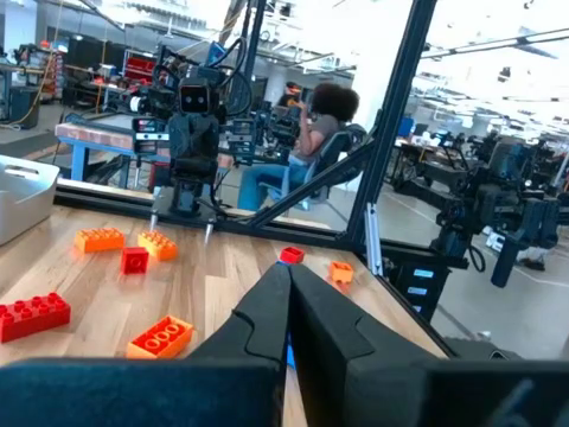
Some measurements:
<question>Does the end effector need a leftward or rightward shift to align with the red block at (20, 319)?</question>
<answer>left</answer>
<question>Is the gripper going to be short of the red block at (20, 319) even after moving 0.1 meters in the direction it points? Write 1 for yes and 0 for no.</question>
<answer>1</answer>
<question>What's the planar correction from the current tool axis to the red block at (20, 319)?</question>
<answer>left: 0.237 meters, down: 0.159 meters</answer>
